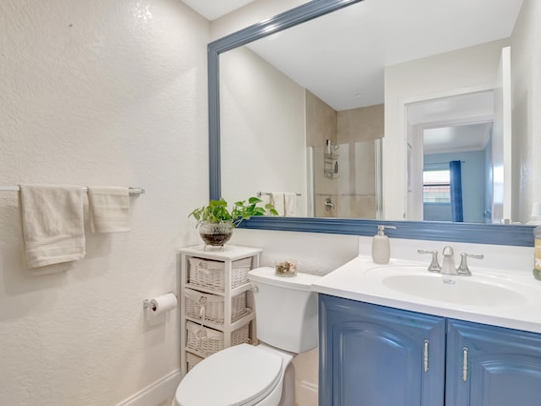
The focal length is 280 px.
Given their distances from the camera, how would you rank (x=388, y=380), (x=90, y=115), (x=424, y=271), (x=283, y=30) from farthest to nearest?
(x=283, y=30) > (x=90, y=115) > (x=424, y=271) > (x=388, y=380)

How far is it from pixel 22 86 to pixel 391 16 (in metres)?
1.67

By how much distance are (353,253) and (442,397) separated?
0.73 metres

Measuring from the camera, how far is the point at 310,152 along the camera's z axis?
168cm

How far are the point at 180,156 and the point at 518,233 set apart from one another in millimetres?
1748

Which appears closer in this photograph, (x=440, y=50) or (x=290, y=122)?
(x=440, y=50)

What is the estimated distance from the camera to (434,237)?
1225 millimetres

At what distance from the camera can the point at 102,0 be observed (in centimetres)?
140

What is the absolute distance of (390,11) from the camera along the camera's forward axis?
4.47 ft

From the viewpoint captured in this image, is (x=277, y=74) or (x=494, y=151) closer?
(x=494, y=151)

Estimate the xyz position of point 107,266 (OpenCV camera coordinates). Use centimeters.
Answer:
(-80, 31, 143)

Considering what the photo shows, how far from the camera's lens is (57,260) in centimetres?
118

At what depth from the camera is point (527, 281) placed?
957 mm

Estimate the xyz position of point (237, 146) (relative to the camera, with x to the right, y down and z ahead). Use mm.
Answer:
(-221, -390, 1948)

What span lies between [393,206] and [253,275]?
780 millimetres

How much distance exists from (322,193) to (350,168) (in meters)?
0.22

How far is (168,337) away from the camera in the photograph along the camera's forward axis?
1710mm

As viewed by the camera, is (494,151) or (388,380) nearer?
(388,380)

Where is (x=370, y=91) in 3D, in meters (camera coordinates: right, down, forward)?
(0.52, -0.58, 1.45)

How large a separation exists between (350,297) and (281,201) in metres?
0.93

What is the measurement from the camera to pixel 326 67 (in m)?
1.64

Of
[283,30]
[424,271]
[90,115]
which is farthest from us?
[283,30]

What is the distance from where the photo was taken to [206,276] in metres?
1.64
